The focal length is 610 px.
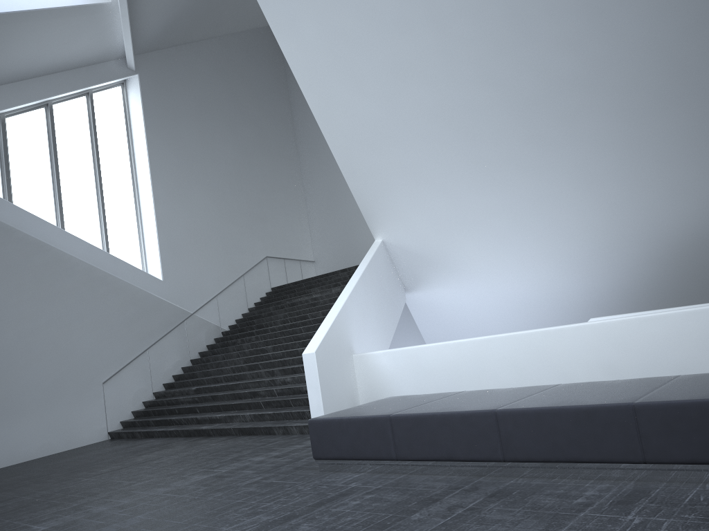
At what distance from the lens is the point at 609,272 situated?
40.4ft

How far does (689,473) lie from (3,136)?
14316 millimetres

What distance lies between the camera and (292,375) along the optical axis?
40.1 feet

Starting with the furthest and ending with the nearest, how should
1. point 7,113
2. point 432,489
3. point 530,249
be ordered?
1. point 7,113
2. point 530,249
3. point 432,489

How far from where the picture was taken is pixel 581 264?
1251cm

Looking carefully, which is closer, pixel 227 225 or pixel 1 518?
pixel 1 518

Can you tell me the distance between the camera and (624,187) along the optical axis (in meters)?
10.3

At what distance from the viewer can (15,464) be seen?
38.4 feet

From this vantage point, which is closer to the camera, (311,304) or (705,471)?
(705,471)

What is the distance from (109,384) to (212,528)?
10.2m

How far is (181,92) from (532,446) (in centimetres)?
1669

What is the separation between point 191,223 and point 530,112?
11.1m

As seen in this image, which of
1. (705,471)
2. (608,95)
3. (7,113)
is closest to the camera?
(705,471)

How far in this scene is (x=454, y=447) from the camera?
18.0 feet

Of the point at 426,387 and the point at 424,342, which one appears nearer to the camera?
the point at 426,387

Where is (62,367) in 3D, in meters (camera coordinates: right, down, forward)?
(-6.25, 2.19, 13.16)

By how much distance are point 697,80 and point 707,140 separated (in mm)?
1066

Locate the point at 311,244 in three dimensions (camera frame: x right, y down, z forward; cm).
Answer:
(-169, -84, 2432)

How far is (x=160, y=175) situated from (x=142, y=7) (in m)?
4.33

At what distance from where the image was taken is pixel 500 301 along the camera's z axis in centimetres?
1510

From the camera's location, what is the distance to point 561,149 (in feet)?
33.7

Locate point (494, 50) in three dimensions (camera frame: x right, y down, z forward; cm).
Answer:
(212, -325, 928)

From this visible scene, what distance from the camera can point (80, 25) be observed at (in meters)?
13.8
